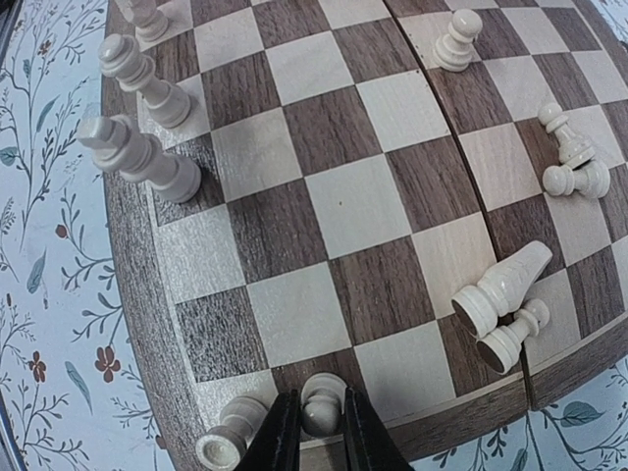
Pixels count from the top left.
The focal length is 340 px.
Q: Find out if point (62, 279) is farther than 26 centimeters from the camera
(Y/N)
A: N.
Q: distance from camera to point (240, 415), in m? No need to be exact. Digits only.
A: 0.10
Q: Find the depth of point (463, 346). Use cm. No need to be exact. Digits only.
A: 10
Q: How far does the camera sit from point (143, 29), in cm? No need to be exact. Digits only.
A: 13
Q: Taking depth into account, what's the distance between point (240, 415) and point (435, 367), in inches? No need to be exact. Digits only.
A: 3
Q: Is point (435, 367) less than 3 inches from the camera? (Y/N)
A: N.
